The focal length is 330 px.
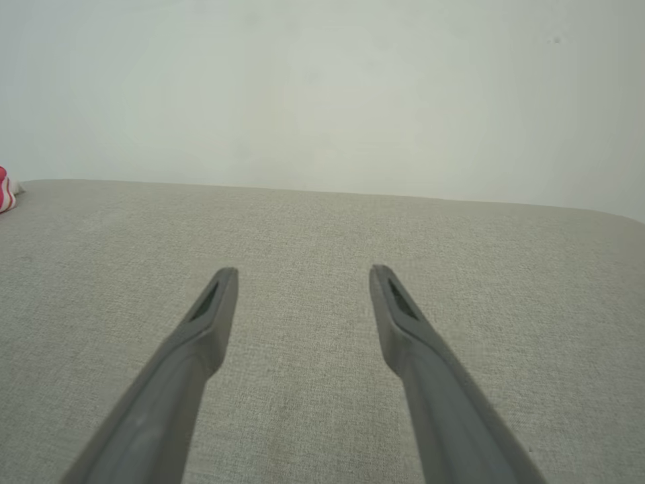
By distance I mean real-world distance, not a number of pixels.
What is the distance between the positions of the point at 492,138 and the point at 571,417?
51.8cm

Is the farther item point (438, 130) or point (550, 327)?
point (438, 130)

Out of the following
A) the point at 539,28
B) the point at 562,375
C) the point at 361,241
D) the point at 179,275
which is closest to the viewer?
the point at 562,375

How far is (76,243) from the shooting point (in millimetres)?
338

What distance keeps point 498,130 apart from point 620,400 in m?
0.50

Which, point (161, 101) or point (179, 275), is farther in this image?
point (161, 101)

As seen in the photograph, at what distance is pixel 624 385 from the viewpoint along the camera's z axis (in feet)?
0.67

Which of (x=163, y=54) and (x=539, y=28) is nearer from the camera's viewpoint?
(x=539, y=28)

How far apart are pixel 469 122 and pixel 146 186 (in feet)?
1.79

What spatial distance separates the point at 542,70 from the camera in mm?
534

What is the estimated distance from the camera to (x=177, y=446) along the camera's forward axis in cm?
6.3

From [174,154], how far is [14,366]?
0.56m

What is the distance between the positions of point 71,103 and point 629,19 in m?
0.99

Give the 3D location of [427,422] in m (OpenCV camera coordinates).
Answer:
(0.022, 0.037, 0.064)

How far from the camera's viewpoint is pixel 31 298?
0.27 m

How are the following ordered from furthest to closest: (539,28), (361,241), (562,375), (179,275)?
(539,28) → (361,241) → (179,275) → (562,375)

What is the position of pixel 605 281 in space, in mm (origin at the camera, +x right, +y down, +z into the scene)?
(260, 36, 294)

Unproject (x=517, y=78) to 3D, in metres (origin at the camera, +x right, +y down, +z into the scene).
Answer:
(0.315, -0.264, 0.544)

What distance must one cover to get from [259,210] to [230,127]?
31.7 centimetres

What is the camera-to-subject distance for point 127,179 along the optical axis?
73.5cm

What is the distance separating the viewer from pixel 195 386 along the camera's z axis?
7.5 centimetres

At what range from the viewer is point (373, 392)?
20.1 cm

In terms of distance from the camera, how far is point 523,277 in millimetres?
294
